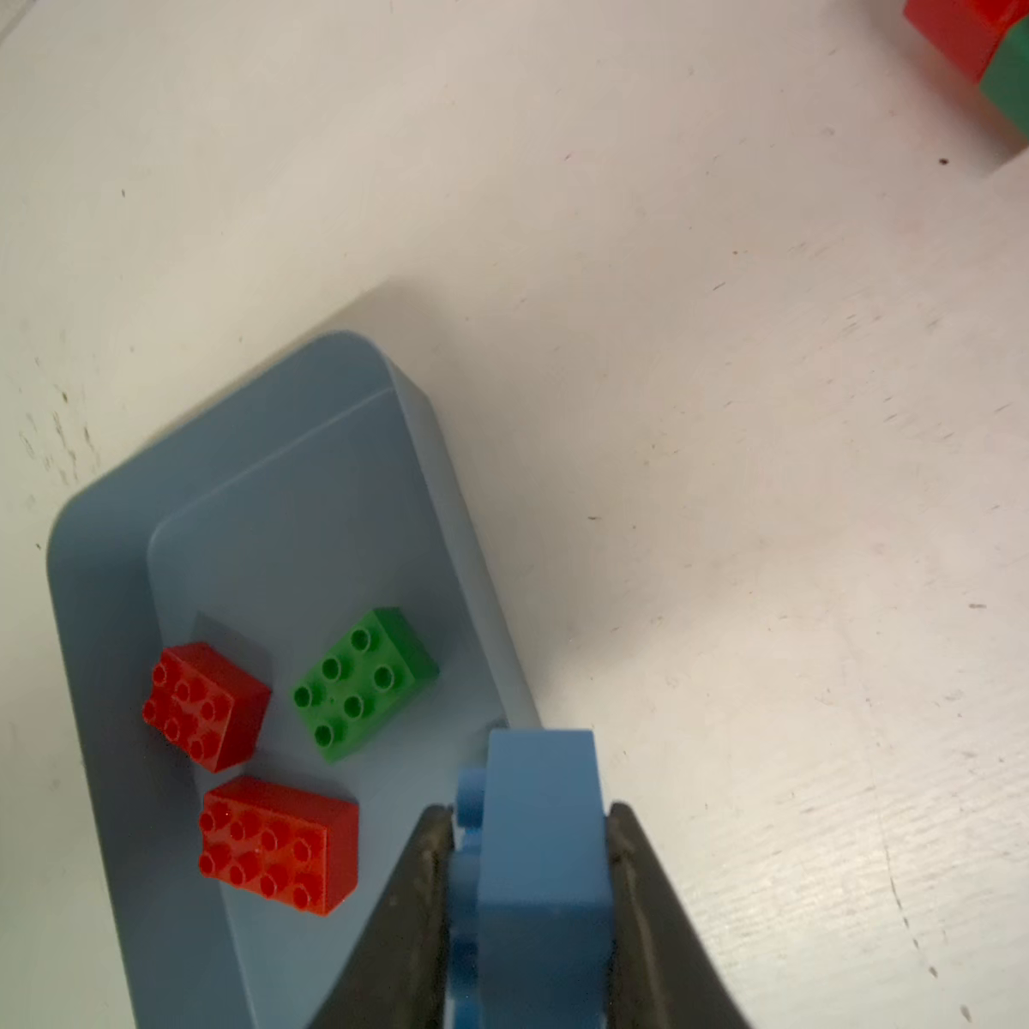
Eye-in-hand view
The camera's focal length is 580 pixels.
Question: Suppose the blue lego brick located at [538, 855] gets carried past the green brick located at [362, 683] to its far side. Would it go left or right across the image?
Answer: left

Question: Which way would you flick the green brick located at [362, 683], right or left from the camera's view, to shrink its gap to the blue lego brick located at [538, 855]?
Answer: right

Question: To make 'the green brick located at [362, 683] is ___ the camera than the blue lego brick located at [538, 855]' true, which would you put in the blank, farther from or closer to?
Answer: farther from

